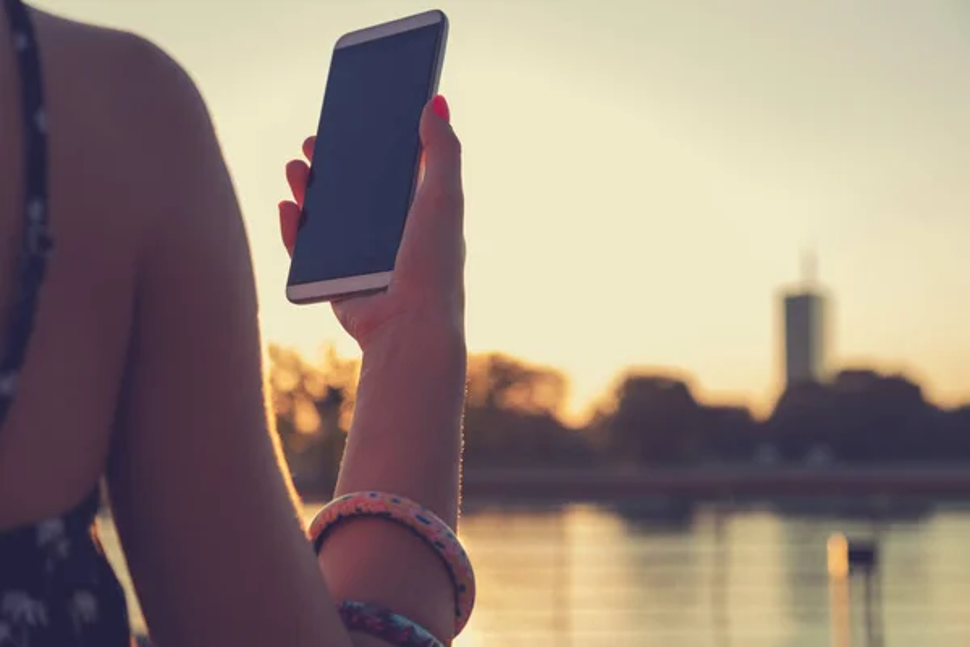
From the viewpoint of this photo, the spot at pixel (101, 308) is 72 cm away.
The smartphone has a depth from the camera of 104 cm.
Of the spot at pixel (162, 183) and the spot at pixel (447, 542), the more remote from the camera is the spot at pixel (447, 542).
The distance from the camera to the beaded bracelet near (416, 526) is 84 cm.
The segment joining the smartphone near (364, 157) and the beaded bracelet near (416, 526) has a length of 27 cm.
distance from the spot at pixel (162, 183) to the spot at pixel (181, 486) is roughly 12 cm
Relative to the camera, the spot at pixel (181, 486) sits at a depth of 74 cm.
